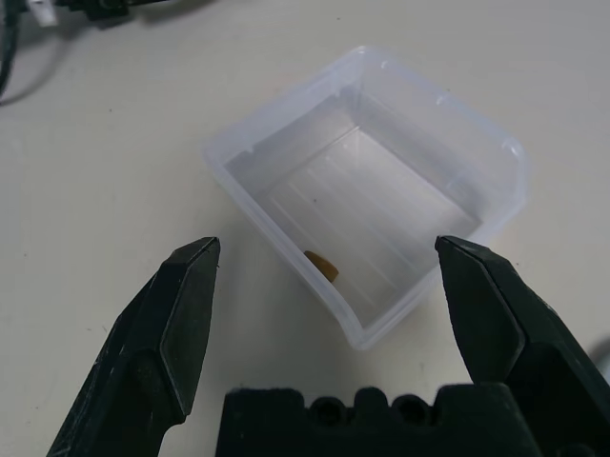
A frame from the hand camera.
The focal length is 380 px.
Give the depth of the spot at pixel (562, 432) relative to the camera.
a: 109 millimeters
b: 71 millimeters
c: 168 millimeters
b
Which is farther from the spot the photo was taken from, the spot at pixel (68, 394) or the spot at pixel (190, 371)?
a: the spot at pixel (68, 394)
b: the spot at pixel (190, 371)
a
Ranking the spot at pixel (263, 424) and the spot at pixel (498, 304) by distance from the camera, which comes out farther?
a: the spot at pixel (498, 304)
b: the spot at pixel (263, 424)
a
the spot at pixel (477, 329) further than 200 millimeters from cam
a: No
b: Yes
a
Now find how far the spot at pixel (68, 394) is from the spot at pixel (498, 304).
a: 185 millimeters
b: 85 millimeters
a
Any idea how far the spot at pixel (263, 424) is from the spot at pixel (562, 432)?
a: 40 millimeters
b: 58 millimeters
b
What's the distance from my viewpoint to the spot at pixel (169, 303)?
a: 42 millimeters
b: 87 millimeters
b
